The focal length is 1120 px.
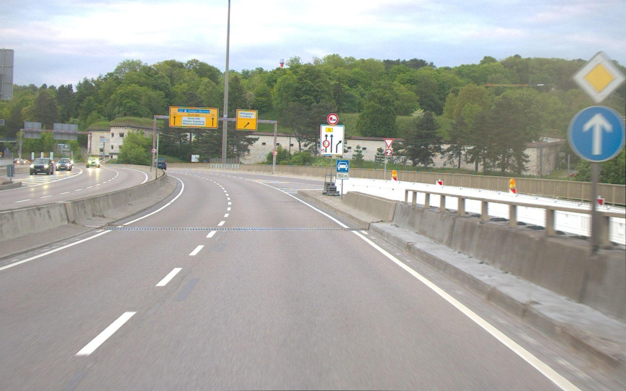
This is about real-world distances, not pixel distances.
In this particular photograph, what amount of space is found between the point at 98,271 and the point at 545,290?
24.7ft

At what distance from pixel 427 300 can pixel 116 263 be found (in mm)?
7184

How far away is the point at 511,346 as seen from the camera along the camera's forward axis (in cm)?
1026

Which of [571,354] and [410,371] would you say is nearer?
[410,371]

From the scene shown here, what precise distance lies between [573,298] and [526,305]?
773 millimetres

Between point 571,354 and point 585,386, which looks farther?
point 571,354

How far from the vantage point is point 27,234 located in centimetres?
2431

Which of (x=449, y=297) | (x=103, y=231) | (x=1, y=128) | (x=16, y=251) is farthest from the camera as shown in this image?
(x=1, y=128)

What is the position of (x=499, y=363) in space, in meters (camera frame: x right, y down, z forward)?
(1.57, 1.42, 9.27)

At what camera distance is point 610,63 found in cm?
1175

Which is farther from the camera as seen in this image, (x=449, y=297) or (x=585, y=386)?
(x=449, y=297)

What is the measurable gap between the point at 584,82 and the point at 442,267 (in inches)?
289

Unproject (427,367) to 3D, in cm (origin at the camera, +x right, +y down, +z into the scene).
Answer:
(95, 142, 912)

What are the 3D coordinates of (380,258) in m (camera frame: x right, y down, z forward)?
(1.29, 1.24, 20.82)

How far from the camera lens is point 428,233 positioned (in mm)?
25570

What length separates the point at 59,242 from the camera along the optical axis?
24279 millimetres

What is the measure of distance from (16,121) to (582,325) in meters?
60.4

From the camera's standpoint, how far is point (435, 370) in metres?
8.92

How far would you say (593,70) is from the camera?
1178 cm

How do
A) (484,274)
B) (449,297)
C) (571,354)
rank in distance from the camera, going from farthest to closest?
(484,274) → (449,297) → (571,354)

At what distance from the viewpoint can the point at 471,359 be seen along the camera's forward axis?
9.52 metres

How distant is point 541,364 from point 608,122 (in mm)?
3528

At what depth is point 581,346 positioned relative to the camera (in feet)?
31.9
